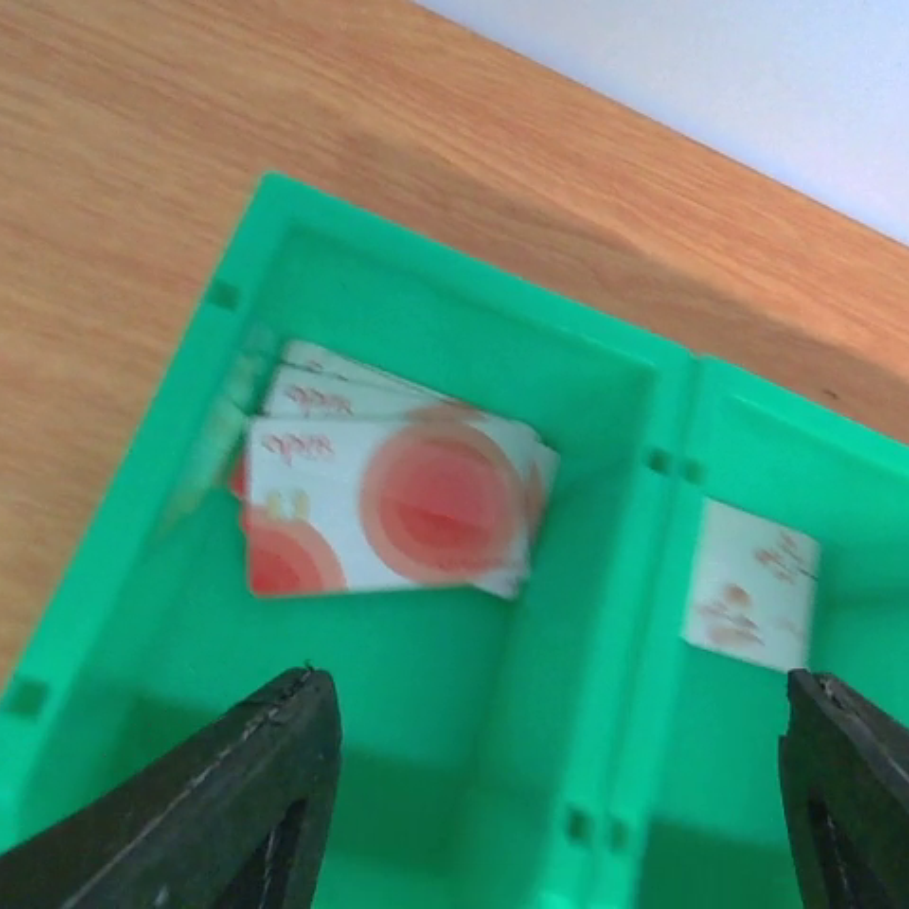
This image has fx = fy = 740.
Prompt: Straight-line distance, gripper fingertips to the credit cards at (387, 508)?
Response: Roughly 0.150 metres.

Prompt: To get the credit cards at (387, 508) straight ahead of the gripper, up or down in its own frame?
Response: Down.

